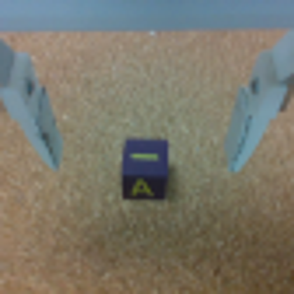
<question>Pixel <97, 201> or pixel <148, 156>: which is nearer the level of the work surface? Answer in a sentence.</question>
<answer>Pixel <97, 201> is lower.</answer>
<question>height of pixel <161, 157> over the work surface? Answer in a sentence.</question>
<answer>It's 3.4 cm up.</answer>
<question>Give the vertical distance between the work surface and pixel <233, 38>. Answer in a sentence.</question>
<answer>Its height is 0.0 cm.</answer>
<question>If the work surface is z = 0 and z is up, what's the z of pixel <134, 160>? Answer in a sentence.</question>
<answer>It's 3.4 cm up.</answer>
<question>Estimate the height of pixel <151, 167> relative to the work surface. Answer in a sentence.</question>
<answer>It's 3.4 cm up.</answer>
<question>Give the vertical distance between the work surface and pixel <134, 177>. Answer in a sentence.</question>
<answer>It's 3.1 cm up.</answer>
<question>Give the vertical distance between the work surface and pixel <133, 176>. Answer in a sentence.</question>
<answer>Its height is 3.2 cm.</answer>
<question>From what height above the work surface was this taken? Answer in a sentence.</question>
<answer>The camera is at 25.3 cm.</answer>
